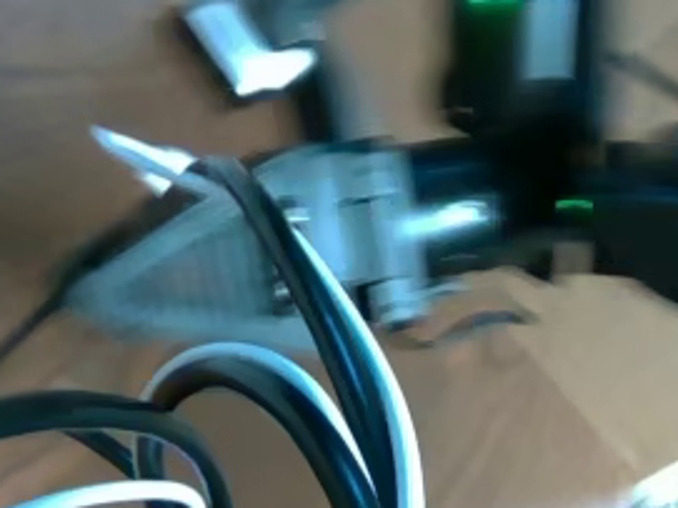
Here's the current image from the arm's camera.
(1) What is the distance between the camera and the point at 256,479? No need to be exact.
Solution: About 563 millimeters.
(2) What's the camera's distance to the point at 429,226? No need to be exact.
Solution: About 297 millimeters.
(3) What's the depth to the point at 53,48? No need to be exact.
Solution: About 715 millimeters.
